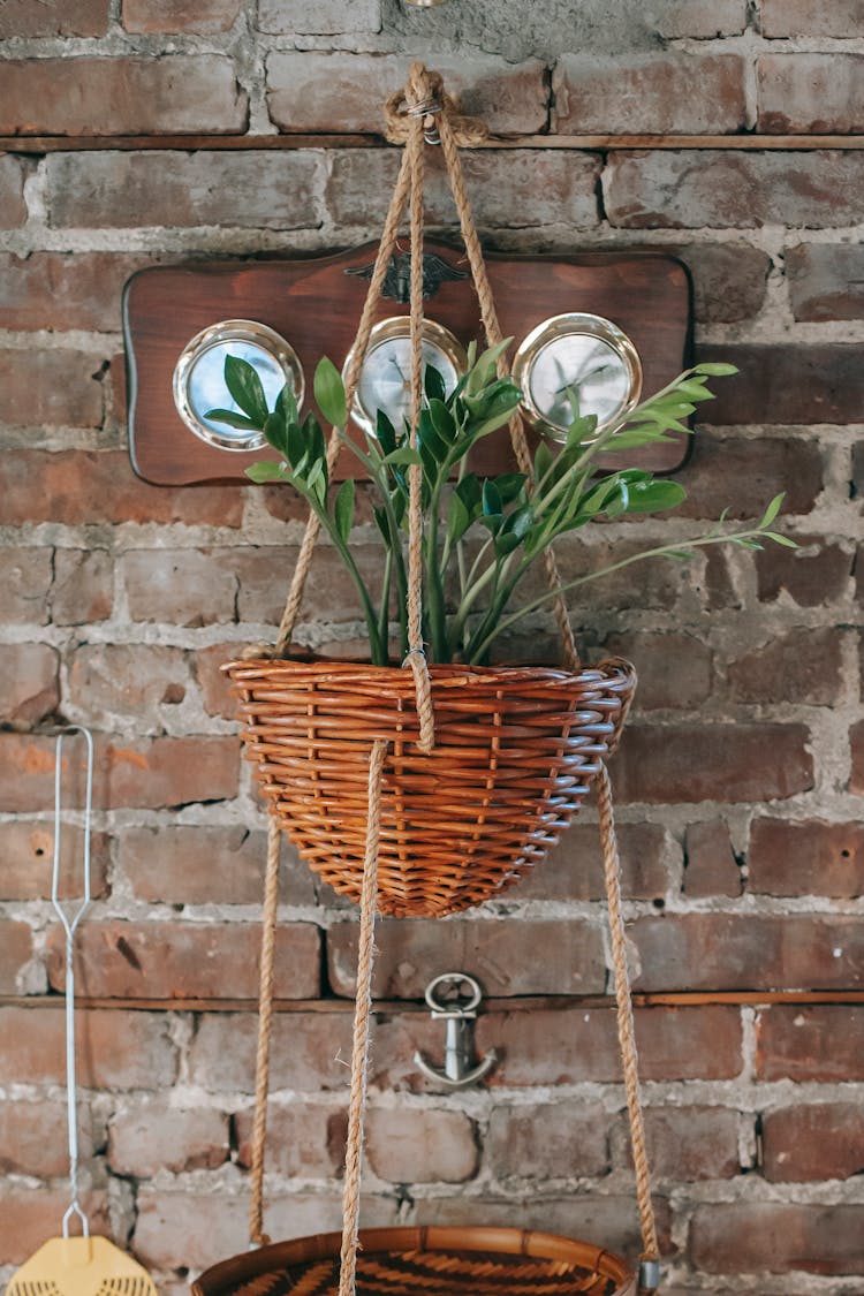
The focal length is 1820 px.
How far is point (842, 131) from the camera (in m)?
1.413
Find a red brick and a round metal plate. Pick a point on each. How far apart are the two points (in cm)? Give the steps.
Red brick: pixel (475, 956), depth ~ 140.0 cm
Round metal plate: pixel (211, 379), depth ~ 136.7 cm
Offset across the image ~ 48.3 cm
Depth offset = 140.0 - 136.7 = 3.3 cm
Total distance = sqrt(offset across the image**2 + depth offset**2) = sqrt(48.3**2 + 3.3**2) = 48.4 cm
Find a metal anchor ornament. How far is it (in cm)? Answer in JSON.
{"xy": [456, 1033], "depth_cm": 138.1}
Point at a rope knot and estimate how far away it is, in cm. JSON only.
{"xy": [427, 110], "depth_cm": 126.2}
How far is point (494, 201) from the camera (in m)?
1.407
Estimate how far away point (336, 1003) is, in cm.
140.2
